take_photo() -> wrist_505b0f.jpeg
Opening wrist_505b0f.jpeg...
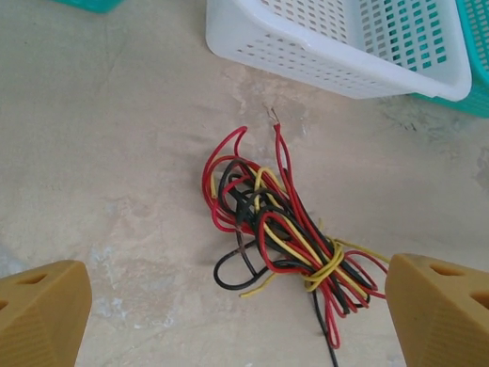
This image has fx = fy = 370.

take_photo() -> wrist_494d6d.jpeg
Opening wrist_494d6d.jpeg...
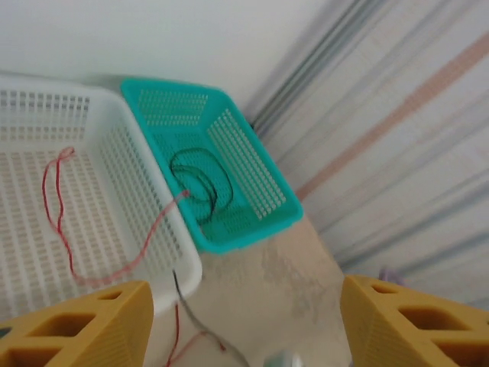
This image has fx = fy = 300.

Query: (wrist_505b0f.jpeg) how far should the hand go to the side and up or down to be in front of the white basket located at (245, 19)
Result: 0.3 inches right and 1.5 inches up to line up with the white basket located at (245, 19).
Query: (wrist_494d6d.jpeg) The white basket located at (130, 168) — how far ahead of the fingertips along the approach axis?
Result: About 13.9 inches along the axis.
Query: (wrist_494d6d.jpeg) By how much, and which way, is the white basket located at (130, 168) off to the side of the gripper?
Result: About 6.9 inches left, I think.
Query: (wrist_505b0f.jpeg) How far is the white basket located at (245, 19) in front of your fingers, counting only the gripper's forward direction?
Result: 6.9 inches from the fingertips.
